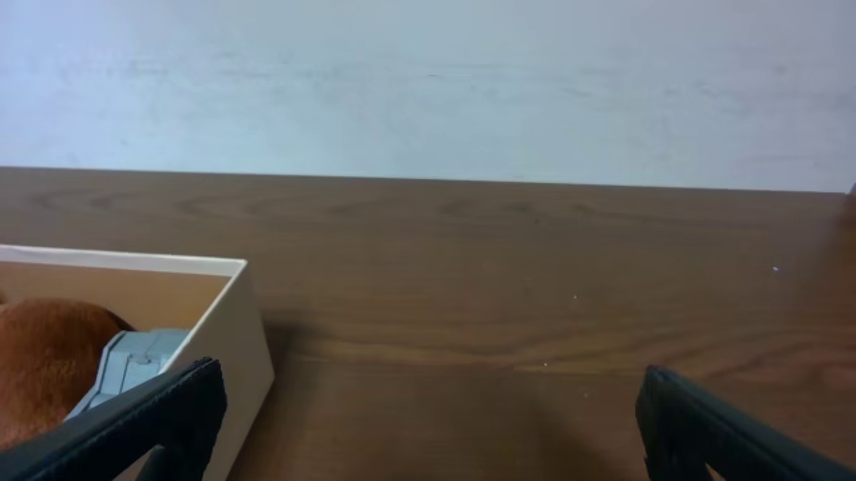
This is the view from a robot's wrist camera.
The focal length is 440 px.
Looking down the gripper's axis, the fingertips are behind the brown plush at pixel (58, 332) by 0.120 m.
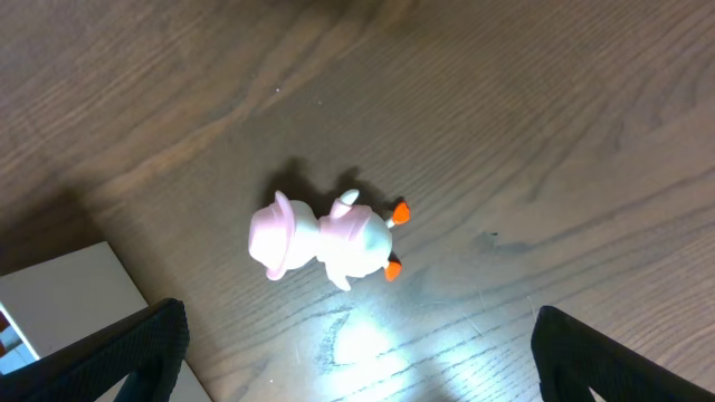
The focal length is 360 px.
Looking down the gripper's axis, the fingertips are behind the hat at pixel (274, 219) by 0.154 m.
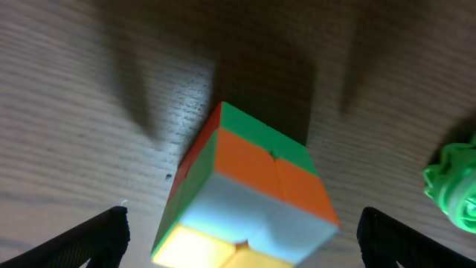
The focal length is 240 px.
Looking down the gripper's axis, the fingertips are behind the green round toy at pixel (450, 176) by 0.027 m.
